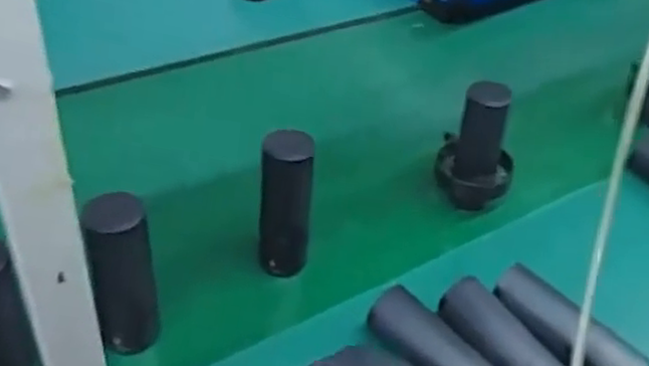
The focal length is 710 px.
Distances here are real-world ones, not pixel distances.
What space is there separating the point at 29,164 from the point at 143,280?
12.31 inches

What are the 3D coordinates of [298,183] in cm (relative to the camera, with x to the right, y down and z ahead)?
(-2.6, 0.0, 72.9)

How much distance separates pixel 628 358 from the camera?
27.52 inches

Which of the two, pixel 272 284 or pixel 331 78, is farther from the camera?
pixel 331 78

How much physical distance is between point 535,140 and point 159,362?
646mm

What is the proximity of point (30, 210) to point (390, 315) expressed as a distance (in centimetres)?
40.8

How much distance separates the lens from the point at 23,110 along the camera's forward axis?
14.54 inches

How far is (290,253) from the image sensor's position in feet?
2.540

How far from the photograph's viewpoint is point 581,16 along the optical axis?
1.290m

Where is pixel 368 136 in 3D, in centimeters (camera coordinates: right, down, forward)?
(6.7, -7.2, 108.1)

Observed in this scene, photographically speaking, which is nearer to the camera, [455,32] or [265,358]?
[265,358]

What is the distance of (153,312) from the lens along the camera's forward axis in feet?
2.350

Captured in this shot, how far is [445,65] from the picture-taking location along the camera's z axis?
3.831 feet

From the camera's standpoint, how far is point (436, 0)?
49.02 inches

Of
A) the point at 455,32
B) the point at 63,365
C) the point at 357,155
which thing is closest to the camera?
the point at 63,365

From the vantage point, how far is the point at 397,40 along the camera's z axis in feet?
3.903

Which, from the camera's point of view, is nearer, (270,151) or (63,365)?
(63,365)

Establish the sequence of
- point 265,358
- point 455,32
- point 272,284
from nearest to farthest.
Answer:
point 265,358 < point 272,284 < point 455,32

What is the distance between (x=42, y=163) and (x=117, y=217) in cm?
24.0

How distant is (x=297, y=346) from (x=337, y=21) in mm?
740

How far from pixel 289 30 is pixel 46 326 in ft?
2.949

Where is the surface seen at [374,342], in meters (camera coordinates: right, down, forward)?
(0.050, 0.159, 0.719)

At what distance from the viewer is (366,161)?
3.455ft
